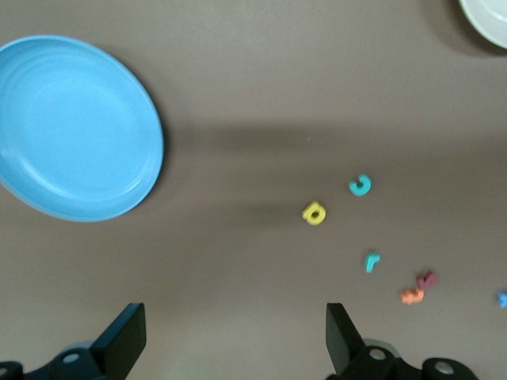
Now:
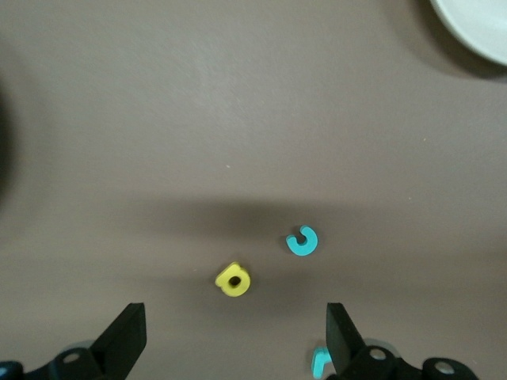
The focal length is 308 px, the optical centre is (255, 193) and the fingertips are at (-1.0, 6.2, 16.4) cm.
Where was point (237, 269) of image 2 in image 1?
[317, 207]
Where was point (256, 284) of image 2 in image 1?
[329, 216]
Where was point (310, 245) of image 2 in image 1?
[365, 189]
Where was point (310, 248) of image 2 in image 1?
[365, 191]
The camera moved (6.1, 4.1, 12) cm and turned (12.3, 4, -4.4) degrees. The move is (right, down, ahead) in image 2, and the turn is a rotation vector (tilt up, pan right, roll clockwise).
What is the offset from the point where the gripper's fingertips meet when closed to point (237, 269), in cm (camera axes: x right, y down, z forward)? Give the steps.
Match in image 1: (317, 207)
Lens distortion: small
With the camera's turn undone = (317, 207) rotated by (-12.3, -4, 4.4) degrees = (293, 278)
Disparity in x = 293 − 237 = 56 px
Pixels from centre = 293 − 255 = 38 px
Depth = (focal length × move right − pixels from centre × move ahead) / disparity = (308 × 6.1 − 38 × 12) / 56 = (1878.8 − 456) / 56 = 1422.8 / 56 = 25.4 cm
Right of the camera = (x − centre x) × depth / focal length = (237 − 255) × 25.4 / 308 = -1.5 cm
Down from the camera = (y − centre y) × depth / focal length = (269 − 193) × 25.4 / 308 = 6.3 cm
From the fingertips = (right, down, depth) − fingertips = (-1.5, 6.3, 25.4) − (-1.0, 6.2, 16.4) = (-0.5, 0.1, 9.0) cm
Would the fingertips close on that exact spot? no
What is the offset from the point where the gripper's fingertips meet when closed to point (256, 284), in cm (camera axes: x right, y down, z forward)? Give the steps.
Match in image 1: (329, 216)
Lens distortion: small
With the camera's turn undone = (329, 216) rotated by (-12.3, -4, 4.4) degrees = (305, 289)
Disparity in x = 305 − 256 = 49 px
Pixels from centre = 305 − 255 = 50 px
Depth = (focal length × move right − pixels from centre × move ahead) / disparity = (308 × 6.1 − 50 × 12) / 49 = (1878.8 − 600) / 49 = 1278.8 / 49 = 26.1 cm
Right of the camera = (x − centre x) × depth / focal length = (256 − 255) × 26.1 / 308 = 0.1 cm
Down from the camera = (y − centre y) × depth / focal length = (284 − 193) × 26.1 / 308 = 7.7 cm
From the fingertips = (right, down, depth) − fingertips = (0.1, 7.7, 26.1) − (-1.0, 6.2, 16.4) = (1.1, 1.5, 9.7) cm
Would the fingertips close on that exact spot? no
